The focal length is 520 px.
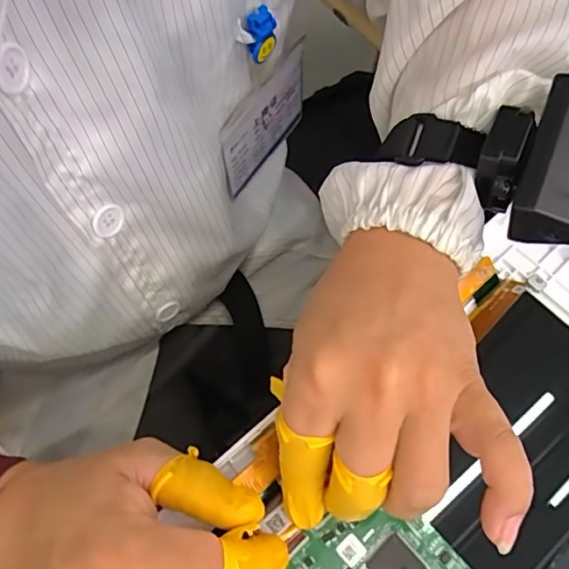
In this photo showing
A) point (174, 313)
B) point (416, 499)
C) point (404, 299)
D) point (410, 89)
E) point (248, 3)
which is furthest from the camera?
point (174, 313)

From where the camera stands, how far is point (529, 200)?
0.701 feet

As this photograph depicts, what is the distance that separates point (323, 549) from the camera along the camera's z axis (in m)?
0.235

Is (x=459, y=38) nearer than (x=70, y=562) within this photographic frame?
No

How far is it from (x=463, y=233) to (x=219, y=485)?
15.3 centimetres

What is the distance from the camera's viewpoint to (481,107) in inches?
9.39

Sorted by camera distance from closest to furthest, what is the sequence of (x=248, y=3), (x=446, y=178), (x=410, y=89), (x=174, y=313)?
(x=446, y=178) < (x=410, y=89) < (x=248, y=3) < (x=174, y=313)

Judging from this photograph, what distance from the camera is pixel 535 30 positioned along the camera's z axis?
244 millimetres

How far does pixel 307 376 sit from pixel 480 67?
0.164 metres

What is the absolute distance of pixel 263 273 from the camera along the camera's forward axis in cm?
50.9

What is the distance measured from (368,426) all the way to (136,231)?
0.619ft

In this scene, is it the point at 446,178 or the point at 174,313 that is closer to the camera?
the point at 446,178

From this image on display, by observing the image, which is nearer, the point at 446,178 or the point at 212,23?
the point at 446,178

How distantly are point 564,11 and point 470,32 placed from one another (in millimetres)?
43

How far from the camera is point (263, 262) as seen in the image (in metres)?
0.509

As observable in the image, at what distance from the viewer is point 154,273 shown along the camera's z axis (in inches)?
13.43

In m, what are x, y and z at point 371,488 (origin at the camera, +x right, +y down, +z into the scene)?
(0.032, 0.075, 0.191)

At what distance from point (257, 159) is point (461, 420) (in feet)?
0.814

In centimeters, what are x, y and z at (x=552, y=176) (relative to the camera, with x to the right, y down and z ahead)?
(11.2, -4.5, 21.9)

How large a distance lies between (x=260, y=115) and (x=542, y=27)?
0.574ft

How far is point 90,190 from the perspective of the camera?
0.274 meters

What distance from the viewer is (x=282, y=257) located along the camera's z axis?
52.0 centimetres

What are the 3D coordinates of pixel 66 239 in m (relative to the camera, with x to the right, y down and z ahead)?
(-0.118, -0.024, 0.283)
